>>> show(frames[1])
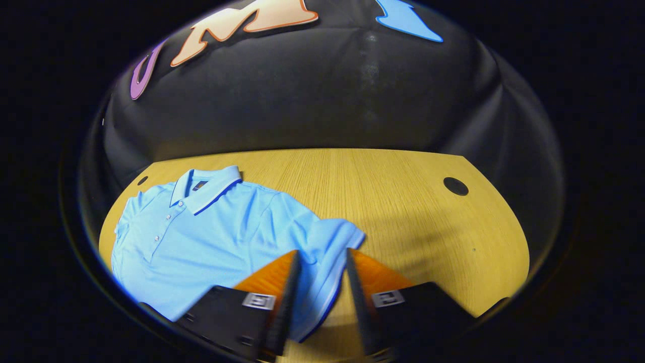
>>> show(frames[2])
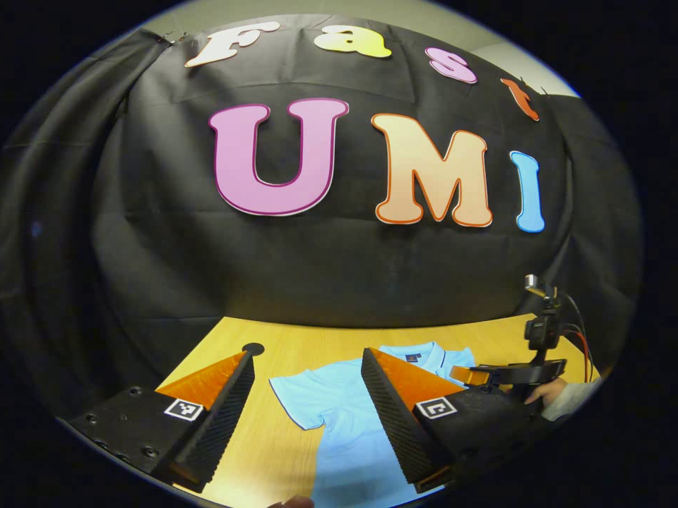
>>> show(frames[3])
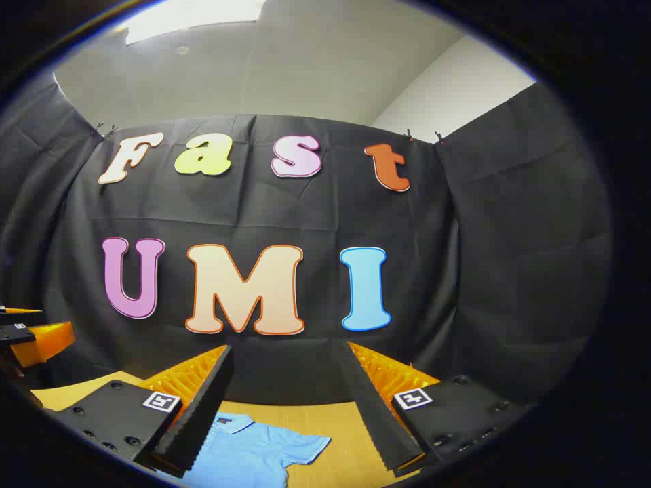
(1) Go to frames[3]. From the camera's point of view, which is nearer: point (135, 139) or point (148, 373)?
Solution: point (148, 373)
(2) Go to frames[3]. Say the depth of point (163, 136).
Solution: approx. 65.0cm
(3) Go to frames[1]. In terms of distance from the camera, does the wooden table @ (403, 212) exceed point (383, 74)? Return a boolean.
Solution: false
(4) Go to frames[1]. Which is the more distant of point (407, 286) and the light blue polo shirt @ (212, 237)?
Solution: the light blue polo shirt @ (212, 237)
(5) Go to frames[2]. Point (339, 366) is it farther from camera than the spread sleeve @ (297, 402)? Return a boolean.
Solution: true
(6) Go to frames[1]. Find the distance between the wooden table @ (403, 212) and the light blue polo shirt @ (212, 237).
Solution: approx. 24.3cm
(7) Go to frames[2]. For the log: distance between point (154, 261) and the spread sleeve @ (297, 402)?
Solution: approx. 51.4cm
